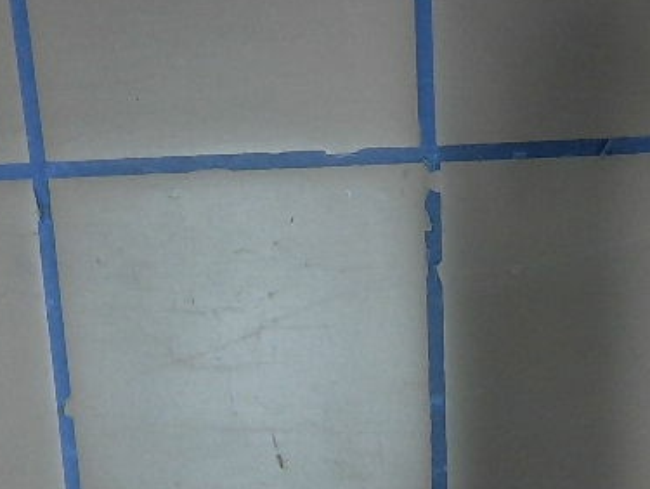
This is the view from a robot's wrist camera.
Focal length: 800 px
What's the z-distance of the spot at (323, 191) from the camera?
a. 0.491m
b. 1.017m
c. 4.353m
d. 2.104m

a

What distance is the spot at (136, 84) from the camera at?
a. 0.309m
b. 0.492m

b

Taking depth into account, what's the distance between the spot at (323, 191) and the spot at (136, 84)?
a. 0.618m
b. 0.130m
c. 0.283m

b

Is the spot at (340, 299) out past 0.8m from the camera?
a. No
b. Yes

a

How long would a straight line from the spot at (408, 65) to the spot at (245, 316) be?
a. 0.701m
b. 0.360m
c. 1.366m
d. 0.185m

d

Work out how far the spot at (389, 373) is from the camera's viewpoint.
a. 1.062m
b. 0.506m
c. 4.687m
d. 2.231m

b

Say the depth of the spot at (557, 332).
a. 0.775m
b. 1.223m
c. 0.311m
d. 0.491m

d

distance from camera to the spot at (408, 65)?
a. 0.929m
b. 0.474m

b

